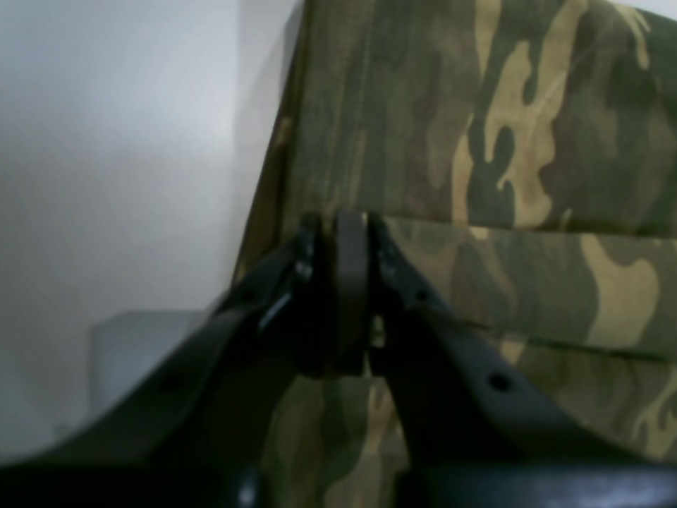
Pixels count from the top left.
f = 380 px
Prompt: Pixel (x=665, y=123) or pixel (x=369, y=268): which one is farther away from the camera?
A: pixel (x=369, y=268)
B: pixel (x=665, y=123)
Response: B

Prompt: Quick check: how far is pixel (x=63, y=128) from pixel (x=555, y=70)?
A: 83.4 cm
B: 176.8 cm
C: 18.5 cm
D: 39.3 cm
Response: C

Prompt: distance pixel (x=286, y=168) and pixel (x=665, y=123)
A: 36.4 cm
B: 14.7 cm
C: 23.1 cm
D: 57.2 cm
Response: B

